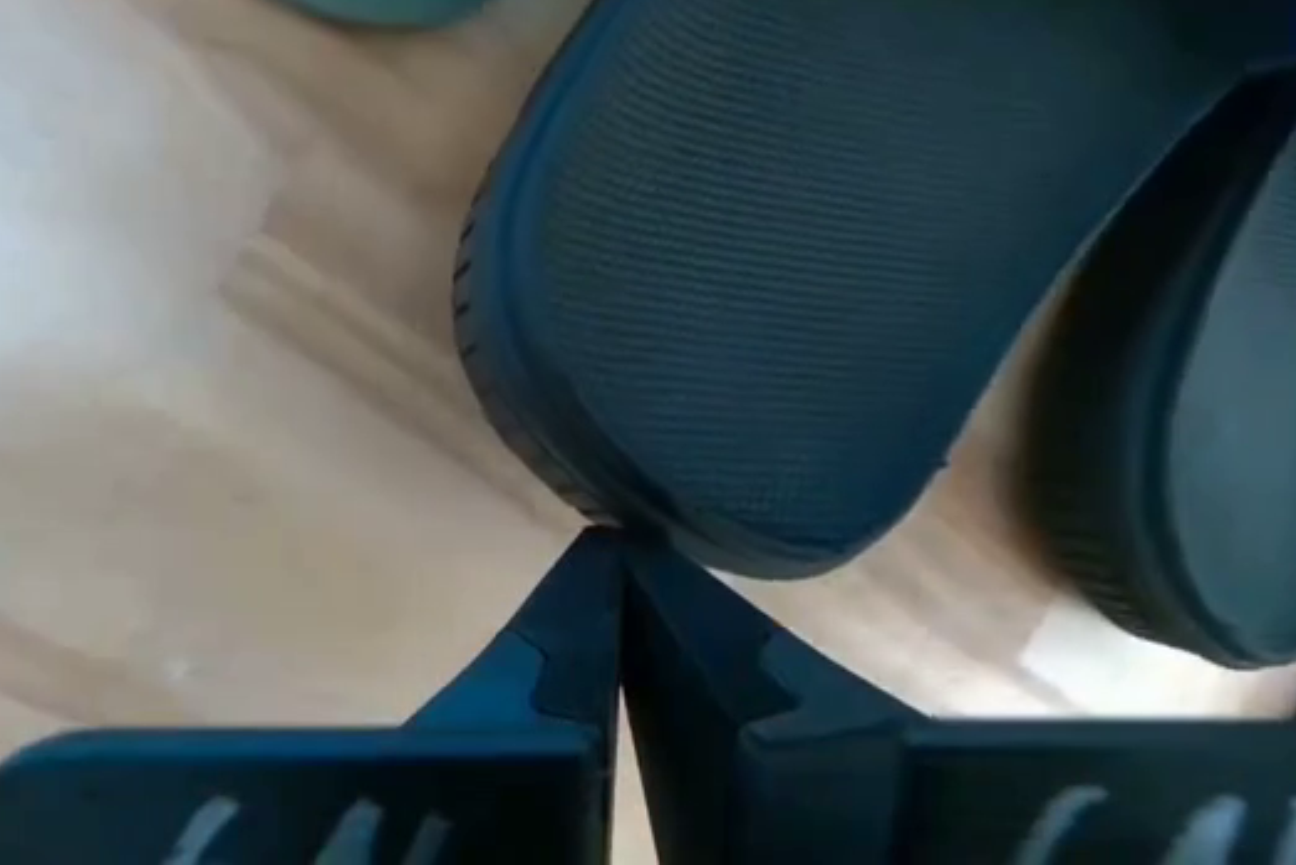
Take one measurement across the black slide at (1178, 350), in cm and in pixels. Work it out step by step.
True span ≈ 10.1 cm
Edges: (1178, 149), (1178, 645)
Span in pixels = 645 − 149 = 496 px
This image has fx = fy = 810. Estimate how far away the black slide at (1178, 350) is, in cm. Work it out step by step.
Depth = focal length × true span ÷ span in pixels = 810 × 10.1 ÷ 496 = 16.5 cm
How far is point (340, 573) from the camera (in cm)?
12.5
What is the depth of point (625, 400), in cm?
11.7
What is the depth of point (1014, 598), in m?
0.168
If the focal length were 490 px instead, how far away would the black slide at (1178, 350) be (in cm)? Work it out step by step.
Depth = focal length × true span ÷ span in pixels = 490 × 10.1 ÷ 496 = 10.0 cm
